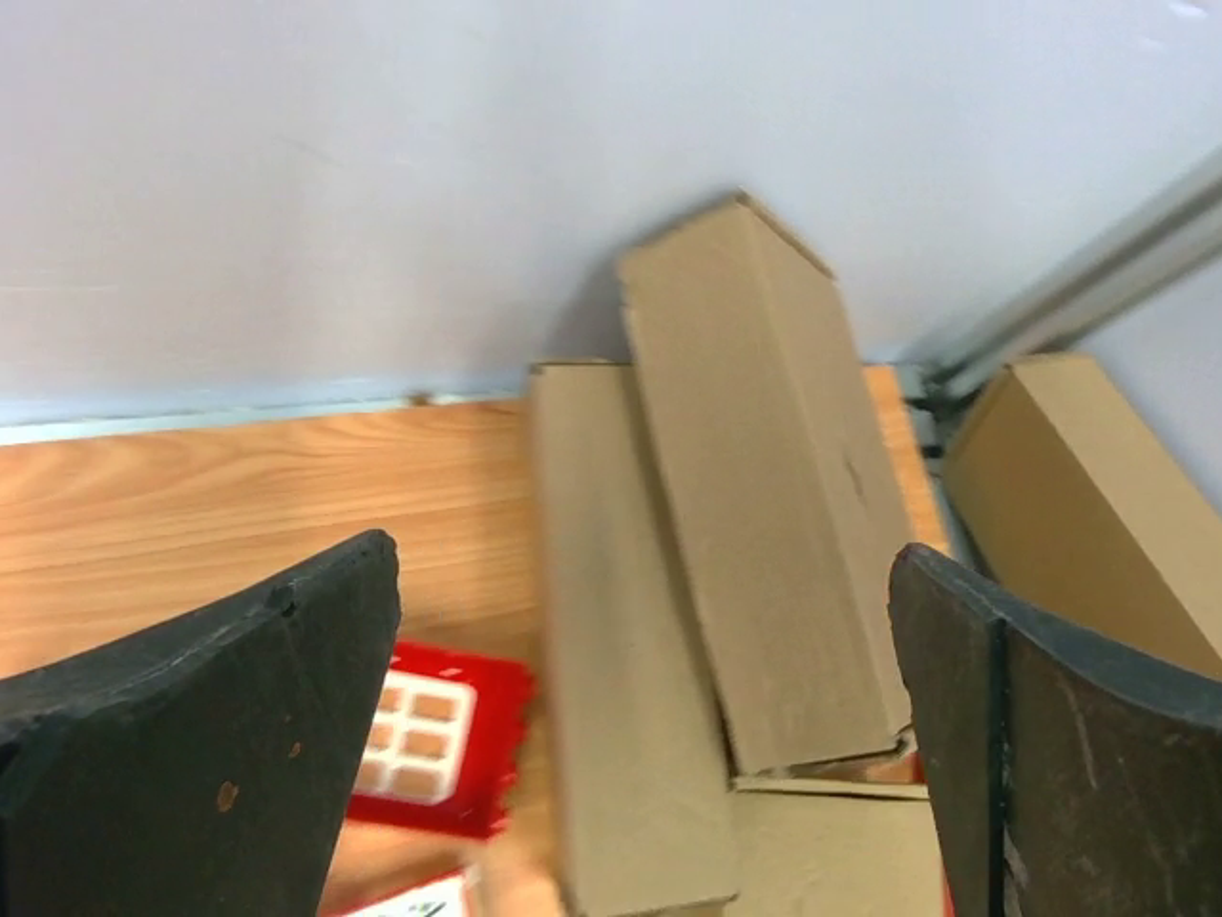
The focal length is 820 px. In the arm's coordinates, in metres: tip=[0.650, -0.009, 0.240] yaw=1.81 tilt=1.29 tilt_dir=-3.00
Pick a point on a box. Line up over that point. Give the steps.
Box: at (764, 428)
Where the gripper would land: (508, 682)
Error right in the image ≈ 0.060 m
Error up in the image ≈ 0.066 m
Image right, in the arm's axes = (cos(yaw), sin(yaw)) = (cos(1.81), sin(1.81)) = (-0.237, 0.972)
Image up, in the arm's axes = (-sin(yaw), cos(yaw)) = (-0.972, -0.237)
Move = error right * image right + error up * image up = 0.060 * (-0.237, 0.972) + 0.066 * (-0.972, -0.237) = (-0.078, 0.043) m
Goal = tip + move = (0.650, -0.009) + (-0.078, 0.043) = (0.572, 0.034) m
Length of the move = sqrt((-0.078)^2 + 0.043^2) = 0.089 m
Lined up to begin with (within 0.02 m)? 0.089 >= 0.02, so no
